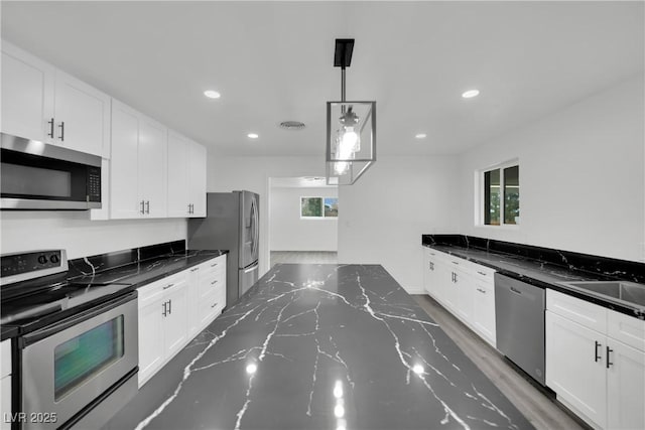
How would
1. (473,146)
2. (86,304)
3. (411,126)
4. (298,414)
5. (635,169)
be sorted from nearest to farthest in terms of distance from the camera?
(298,414) → (86,304) → (635,169) → (411,126) → (473,146)

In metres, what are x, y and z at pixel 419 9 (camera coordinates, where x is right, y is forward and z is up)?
(0.45, 1.24, 0.95)

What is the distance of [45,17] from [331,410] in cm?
208

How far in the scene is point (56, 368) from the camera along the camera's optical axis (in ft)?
4.56

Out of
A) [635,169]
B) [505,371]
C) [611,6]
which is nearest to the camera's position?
[611,6]

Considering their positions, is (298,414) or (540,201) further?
(540,201)

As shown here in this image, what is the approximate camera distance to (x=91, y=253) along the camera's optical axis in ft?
7.55

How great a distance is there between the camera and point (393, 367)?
87 centimetres

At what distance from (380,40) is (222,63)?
978mm

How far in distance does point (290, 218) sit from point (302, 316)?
7.83 meters

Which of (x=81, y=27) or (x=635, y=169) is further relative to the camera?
(x=635, y=169)

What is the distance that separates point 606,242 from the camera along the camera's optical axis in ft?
6.89

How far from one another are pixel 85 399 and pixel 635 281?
3.65m

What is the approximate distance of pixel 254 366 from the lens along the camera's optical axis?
868 millimetres

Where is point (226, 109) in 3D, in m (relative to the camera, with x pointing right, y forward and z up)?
(-0.88, 2.44, 0.96)

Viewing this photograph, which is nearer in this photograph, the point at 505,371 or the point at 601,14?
the point at 601,14

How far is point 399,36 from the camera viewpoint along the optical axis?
1424mm

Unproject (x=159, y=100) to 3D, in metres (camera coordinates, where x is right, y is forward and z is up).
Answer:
(-1.36, 2.24, 0.96)

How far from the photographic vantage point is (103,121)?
2057 mm

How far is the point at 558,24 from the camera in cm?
134

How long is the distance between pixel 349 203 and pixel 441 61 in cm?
295

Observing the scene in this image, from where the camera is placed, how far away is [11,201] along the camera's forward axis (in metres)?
1.42

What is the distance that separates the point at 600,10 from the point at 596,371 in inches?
77.6
